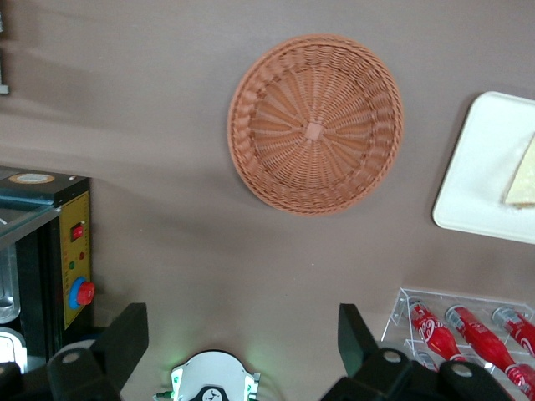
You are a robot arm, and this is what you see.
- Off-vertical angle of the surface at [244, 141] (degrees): 40°
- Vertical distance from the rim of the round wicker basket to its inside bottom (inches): 1.7 inches
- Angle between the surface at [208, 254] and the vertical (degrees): 90°
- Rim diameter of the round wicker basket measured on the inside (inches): 10.8 inches
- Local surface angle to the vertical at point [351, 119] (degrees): 89°
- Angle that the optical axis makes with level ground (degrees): 73°
